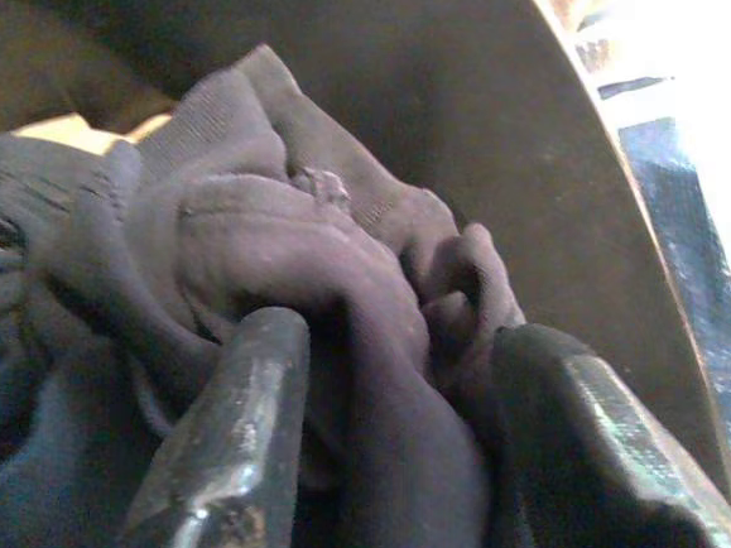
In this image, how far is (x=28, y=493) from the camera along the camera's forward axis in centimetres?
8.5

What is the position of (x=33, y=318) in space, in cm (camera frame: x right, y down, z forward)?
(-6.7, 0.9, 10.1)

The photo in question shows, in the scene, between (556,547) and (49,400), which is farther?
(49,400)

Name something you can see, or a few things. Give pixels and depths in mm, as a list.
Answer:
- dark cloth [314,272]: 101 mm

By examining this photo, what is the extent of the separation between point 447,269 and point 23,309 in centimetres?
10.4

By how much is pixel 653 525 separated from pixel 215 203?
0.292 ft

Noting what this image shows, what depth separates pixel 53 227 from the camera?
0.356 ft

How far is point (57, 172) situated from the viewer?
0.394 ft

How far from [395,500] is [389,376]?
0.86 inches

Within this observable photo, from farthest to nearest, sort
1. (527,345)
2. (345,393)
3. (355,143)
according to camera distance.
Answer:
(355,143) > (345,393) > (527,345)

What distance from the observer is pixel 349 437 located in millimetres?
95

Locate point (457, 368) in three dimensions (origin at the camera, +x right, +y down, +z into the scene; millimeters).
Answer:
(22, 23, 123)

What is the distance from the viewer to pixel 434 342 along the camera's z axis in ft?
0.450

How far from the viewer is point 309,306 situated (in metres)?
0.101

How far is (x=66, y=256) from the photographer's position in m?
0.097

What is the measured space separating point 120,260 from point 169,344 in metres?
0.018

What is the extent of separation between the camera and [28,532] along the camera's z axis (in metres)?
0.084

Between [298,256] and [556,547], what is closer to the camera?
[556,547]
